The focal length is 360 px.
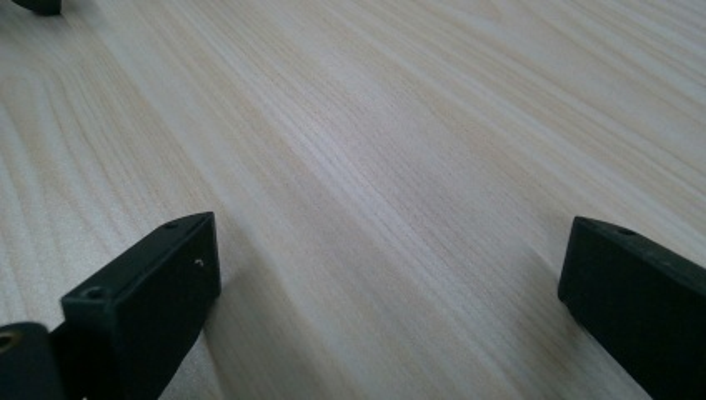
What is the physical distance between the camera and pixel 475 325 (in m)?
0.092

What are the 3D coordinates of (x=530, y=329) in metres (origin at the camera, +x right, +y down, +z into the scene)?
(0.045, 0.033, 0.092)

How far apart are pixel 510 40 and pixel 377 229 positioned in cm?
9.8

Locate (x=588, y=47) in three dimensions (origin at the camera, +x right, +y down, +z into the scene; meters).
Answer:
(0.092, -0.060, 0.140)

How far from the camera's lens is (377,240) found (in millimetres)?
103

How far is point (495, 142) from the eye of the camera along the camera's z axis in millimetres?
119

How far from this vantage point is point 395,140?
0.119 m

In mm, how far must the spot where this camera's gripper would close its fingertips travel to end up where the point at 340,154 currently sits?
25

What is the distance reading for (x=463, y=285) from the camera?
9.7 cm

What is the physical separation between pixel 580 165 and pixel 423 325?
7.3 cm

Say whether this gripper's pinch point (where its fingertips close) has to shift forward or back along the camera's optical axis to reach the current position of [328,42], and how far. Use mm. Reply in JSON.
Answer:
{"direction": "forward", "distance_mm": 29}

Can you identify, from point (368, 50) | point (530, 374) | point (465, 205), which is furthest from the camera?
point (368, 50)

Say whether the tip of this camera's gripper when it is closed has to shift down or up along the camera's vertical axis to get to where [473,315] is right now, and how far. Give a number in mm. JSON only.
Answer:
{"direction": "down", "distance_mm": 23}

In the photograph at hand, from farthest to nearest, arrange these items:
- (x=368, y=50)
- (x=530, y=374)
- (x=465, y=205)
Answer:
(x=368, y=50) > (x=465, y=205) > (x=530, y=374)

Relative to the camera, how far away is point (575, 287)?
8.0 centimetres

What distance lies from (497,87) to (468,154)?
0.033 meters

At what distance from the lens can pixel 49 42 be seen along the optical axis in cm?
14.4

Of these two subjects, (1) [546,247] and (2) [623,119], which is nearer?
(1) [546,247]

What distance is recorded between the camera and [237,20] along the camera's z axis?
0.148m

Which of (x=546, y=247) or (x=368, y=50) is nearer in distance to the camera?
(x=546, y=247)

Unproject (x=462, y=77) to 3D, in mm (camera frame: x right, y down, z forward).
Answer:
(40, -45, 133)

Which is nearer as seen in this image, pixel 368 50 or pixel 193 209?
pixel 193 209

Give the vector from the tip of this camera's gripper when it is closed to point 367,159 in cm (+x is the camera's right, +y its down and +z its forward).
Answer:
(-0.4, -2.0, 0.4)

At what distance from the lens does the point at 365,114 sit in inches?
4.91

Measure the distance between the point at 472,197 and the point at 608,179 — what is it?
0.146 ft

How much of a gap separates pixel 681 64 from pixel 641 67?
15mm

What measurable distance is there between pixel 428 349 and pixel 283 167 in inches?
2.65
